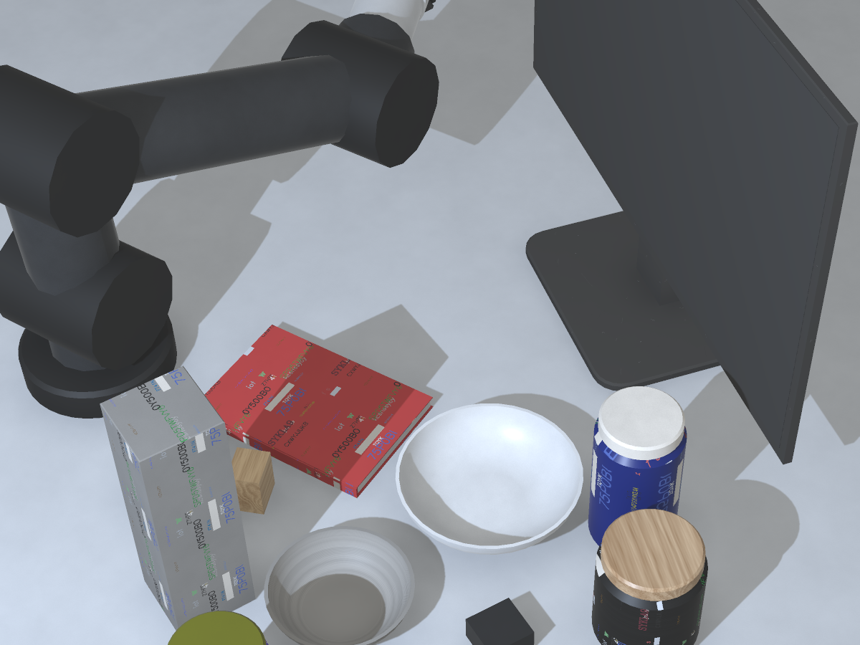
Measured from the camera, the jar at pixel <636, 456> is 4 feet away.
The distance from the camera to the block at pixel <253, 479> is 5 feet.
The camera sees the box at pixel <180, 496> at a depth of 4 feet.
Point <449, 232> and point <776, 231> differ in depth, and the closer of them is point <776, 231>.
